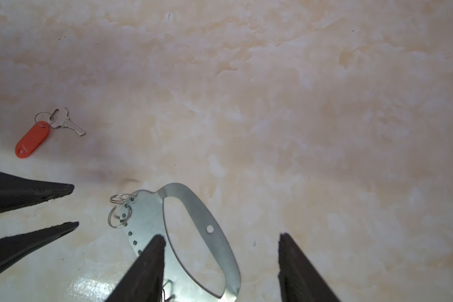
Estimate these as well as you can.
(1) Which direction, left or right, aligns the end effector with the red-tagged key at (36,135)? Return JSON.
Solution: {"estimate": "left"}
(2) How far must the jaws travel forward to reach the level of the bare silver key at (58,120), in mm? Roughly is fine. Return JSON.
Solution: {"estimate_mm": 180}
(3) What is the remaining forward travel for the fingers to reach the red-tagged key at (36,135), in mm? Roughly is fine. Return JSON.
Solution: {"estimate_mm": 169}
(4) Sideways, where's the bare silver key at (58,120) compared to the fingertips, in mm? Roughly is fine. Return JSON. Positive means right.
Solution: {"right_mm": -195}
